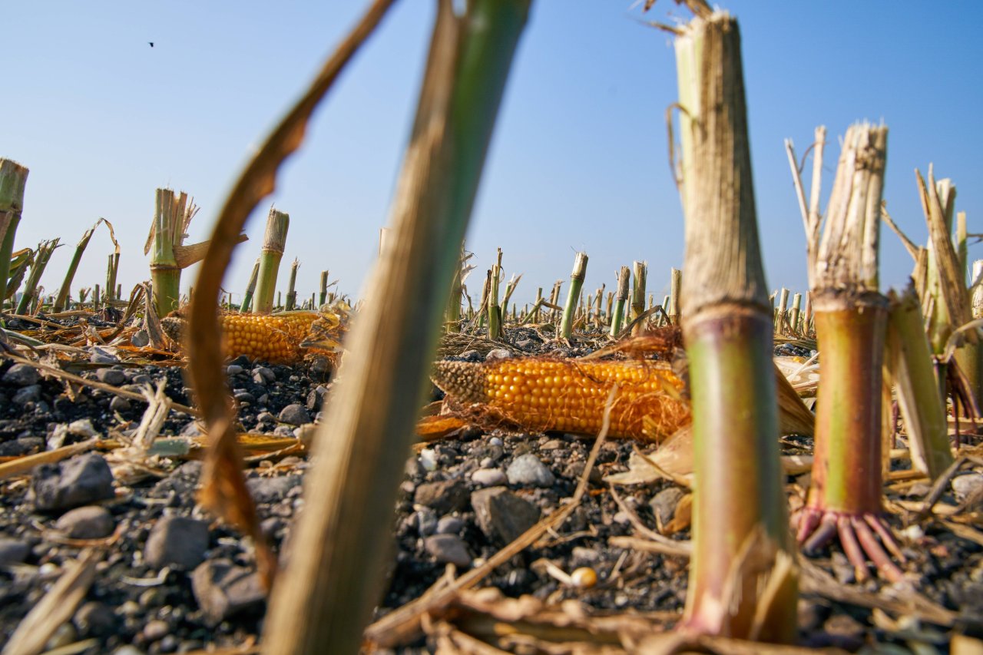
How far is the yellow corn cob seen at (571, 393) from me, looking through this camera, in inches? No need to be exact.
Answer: 19 inches
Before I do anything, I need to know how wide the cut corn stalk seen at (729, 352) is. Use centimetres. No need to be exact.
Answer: 2 centimetres
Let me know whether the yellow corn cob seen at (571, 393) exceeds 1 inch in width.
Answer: Yes
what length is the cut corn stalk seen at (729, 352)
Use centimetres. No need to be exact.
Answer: 18 centimetres
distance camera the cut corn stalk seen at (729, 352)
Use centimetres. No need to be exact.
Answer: 20 centimetres
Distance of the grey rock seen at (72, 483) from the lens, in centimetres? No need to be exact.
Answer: 31 centimetres
